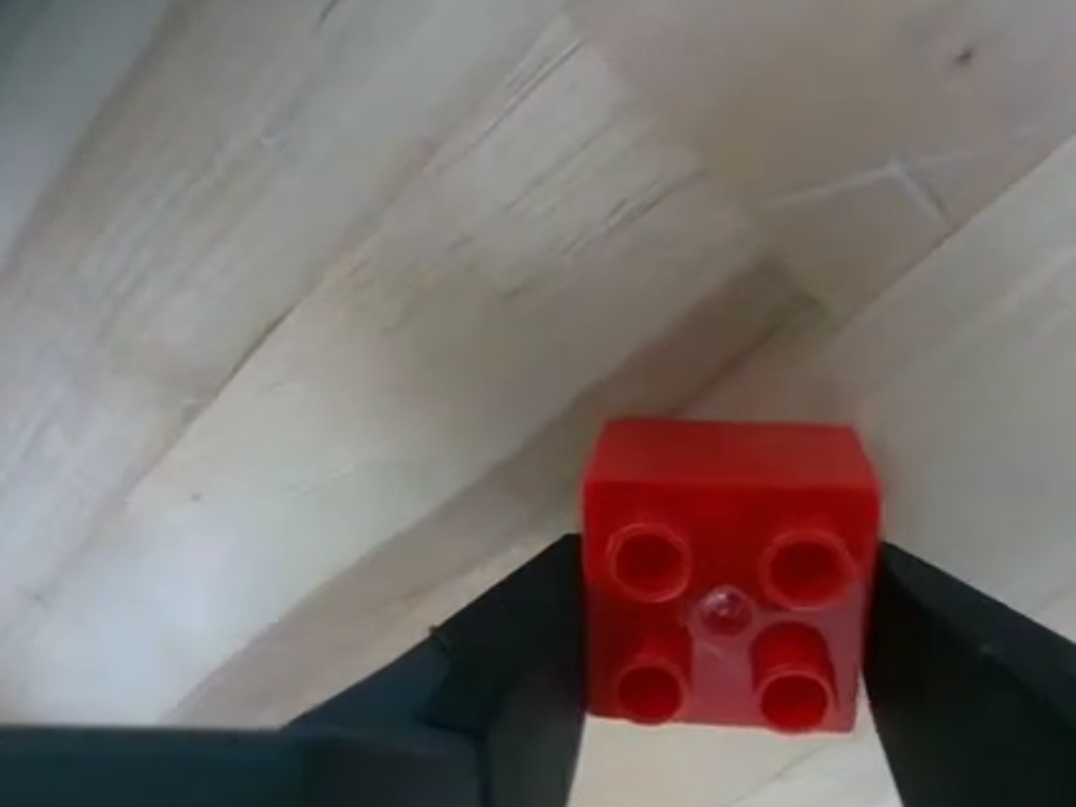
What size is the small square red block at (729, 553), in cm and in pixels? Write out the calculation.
Actual span: about 3.5 cm
Edges: (724, 725), (734, 424)
Span in the image = sqrt((734 - 724)^2 + (725 - 424)^2) = 301 px
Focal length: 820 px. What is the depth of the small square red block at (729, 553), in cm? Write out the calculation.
Distance from the camera = focal length * actual span / span in the image = 820 * 3.5 / 301 = 9.5 cm
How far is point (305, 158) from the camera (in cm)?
9.4
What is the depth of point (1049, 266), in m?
0.089
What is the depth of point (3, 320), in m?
0.106
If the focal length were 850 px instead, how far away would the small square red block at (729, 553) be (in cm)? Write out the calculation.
Distance from the camera = focal length * actual span / span in the image = 850 * 3.5 / 301 = 9.9 cm
